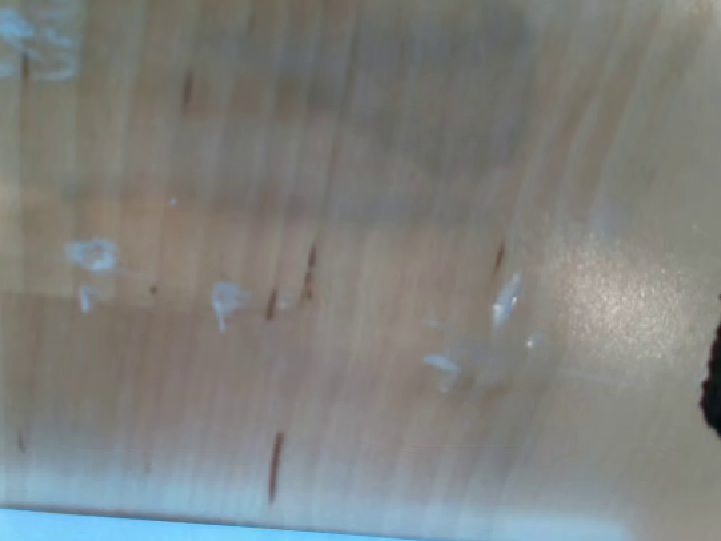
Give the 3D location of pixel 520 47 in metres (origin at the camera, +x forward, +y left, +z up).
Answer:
(0.106, -0.021, 0.029)

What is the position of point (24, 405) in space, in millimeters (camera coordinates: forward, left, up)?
(132, 54, -22)

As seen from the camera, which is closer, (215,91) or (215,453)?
(215,91)

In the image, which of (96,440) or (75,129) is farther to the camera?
(96,440)

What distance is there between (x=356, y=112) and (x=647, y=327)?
0.060 metres

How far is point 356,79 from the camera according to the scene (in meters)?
0.107

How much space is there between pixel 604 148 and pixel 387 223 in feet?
0.106

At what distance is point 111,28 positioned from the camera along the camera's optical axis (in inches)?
4.01

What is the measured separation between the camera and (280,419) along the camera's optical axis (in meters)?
0.137

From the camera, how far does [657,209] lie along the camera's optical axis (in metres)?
0.120

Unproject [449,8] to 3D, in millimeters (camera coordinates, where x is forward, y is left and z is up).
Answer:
(103, -11, 33)

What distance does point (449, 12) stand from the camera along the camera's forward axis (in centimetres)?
10.3

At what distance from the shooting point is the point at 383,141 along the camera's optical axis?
0.112 m

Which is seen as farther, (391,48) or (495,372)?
(495,372)

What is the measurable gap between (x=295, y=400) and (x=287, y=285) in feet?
0.073

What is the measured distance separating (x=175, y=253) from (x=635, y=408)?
8.1 centimetres

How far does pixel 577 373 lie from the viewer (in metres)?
0.135

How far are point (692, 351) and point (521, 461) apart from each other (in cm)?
3.4

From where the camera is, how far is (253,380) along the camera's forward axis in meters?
0.132

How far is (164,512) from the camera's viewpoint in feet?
0.477
